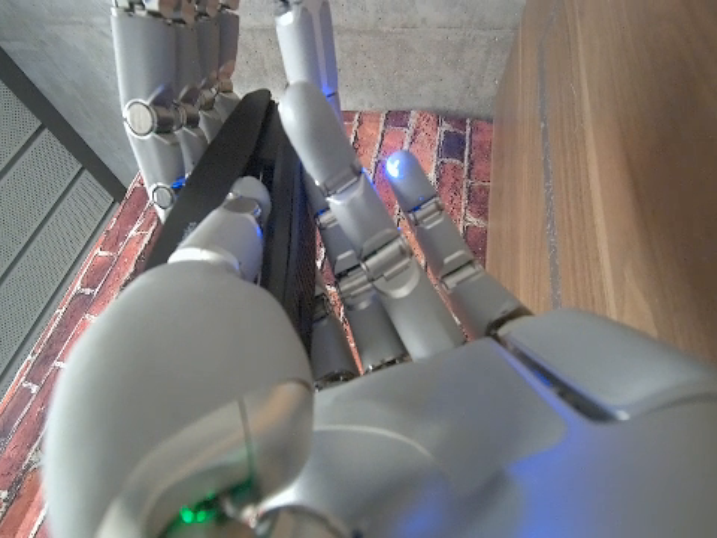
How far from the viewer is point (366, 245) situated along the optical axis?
113mm

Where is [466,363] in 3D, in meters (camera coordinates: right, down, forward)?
(0.021, 0.017, 0.067)

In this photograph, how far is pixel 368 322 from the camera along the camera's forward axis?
11.6 centimetres

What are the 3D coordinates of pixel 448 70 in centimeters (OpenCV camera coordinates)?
(20.7, -42.6, 81.5)

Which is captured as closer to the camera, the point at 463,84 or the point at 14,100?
the point at 463,84

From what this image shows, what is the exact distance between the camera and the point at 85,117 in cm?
120.2

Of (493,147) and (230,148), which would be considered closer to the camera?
(230,148)

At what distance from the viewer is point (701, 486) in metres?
0.046

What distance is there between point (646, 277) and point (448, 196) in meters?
0.541

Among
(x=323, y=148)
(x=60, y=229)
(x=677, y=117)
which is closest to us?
(x=323, y=148)

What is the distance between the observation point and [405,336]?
4.09 inches

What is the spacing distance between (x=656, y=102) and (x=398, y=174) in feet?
0.739

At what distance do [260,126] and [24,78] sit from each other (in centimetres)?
159.1

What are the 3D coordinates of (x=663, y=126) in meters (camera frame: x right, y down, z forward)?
(0.194, -0.084, 0.236)

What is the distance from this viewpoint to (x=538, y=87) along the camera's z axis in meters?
0.513

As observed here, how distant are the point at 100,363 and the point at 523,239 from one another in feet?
1.646

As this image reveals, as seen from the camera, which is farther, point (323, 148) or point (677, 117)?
point (677, 117)

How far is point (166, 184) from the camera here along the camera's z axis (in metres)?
0.157

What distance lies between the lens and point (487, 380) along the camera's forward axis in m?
0.064

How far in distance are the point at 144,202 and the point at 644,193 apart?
917mm

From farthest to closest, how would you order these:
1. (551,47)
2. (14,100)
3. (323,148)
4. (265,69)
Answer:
(14,100)
(265,69)
(551,47)
(323,148)

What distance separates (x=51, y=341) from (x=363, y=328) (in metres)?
0.817

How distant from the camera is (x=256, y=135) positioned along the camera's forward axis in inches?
5.71
